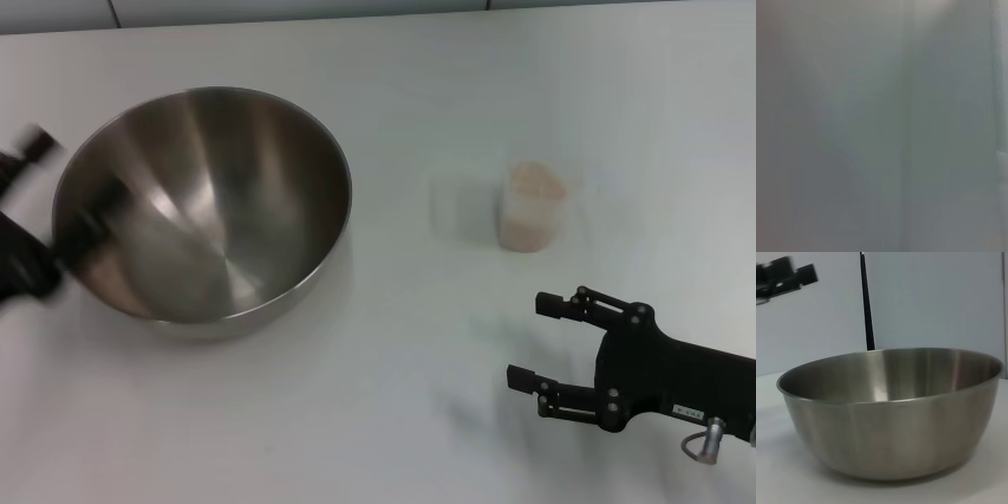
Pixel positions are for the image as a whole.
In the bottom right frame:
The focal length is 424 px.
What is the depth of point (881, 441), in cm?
34.6
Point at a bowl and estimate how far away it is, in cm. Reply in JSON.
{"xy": [890, 417], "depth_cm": 33.3}
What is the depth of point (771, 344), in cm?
88.9
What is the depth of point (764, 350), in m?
0.884
